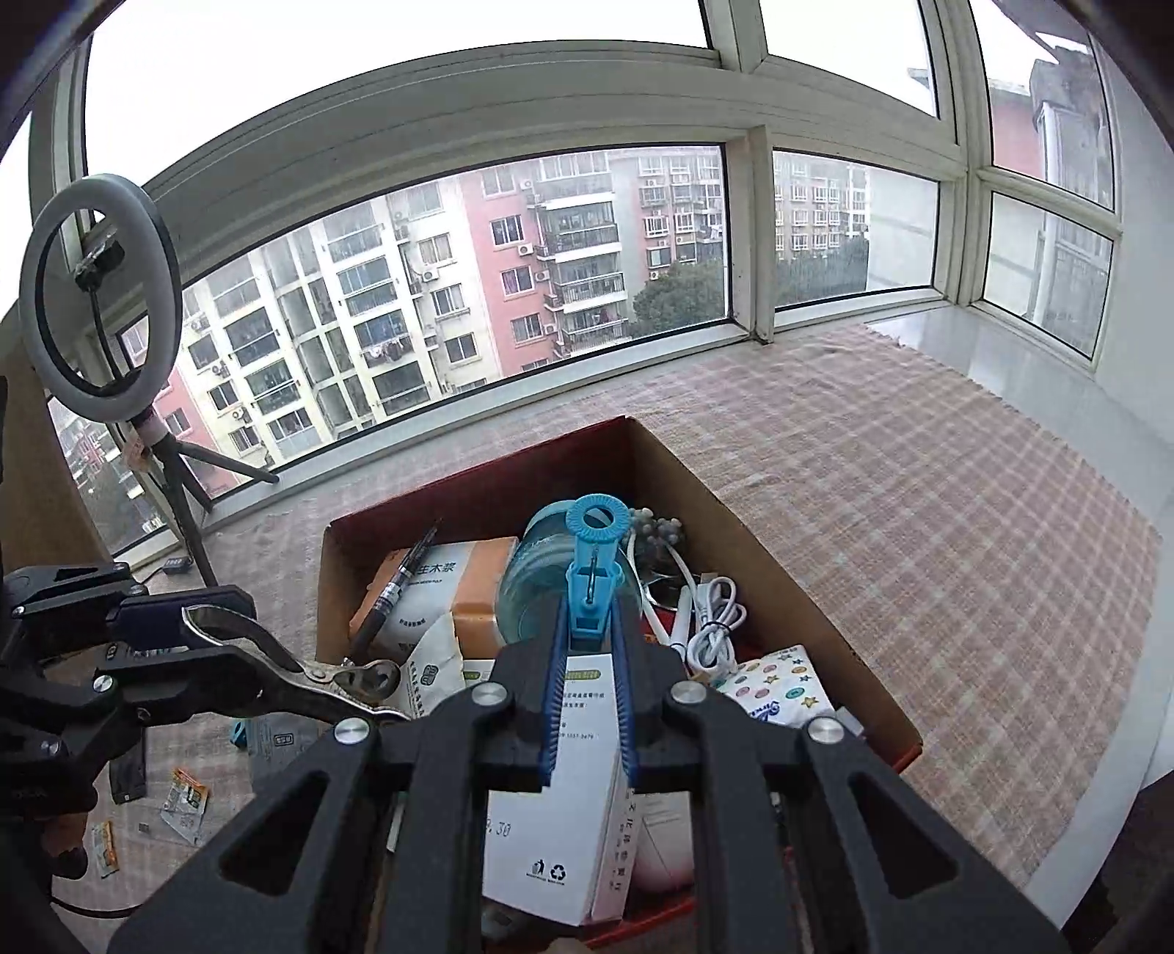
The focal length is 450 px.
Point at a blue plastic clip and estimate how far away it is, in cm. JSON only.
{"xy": [596, 518], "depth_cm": 13.3}
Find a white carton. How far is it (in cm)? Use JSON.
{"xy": [560, 849], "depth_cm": 13.1}
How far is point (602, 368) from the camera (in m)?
0.59
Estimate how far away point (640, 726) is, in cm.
7.3
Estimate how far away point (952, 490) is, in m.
0.35
